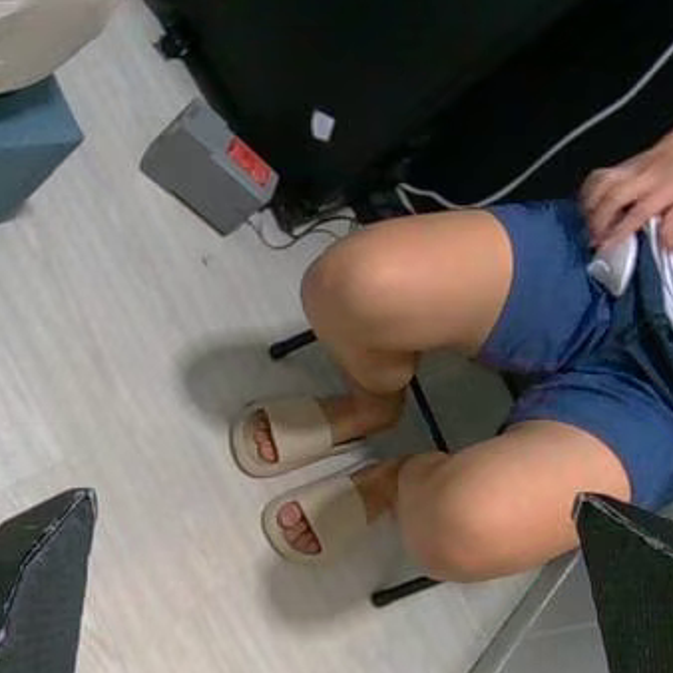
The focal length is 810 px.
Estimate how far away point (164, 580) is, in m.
0.984
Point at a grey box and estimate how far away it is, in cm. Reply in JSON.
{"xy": [198, 158], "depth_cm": 115.1}
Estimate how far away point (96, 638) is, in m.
0.902
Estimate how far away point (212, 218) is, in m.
1.236
